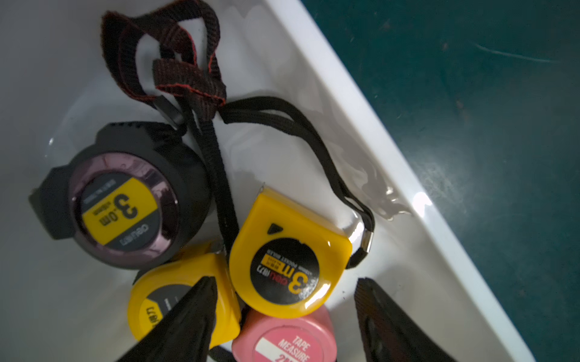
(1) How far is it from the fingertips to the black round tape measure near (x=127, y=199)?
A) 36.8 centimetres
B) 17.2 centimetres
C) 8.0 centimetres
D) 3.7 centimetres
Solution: C
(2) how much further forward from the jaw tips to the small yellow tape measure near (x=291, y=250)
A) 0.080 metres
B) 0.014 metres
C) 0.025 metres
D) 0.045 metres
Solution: B
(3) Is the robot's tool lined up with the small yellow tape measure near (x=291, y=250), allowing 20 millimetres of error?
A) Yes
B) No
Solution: A
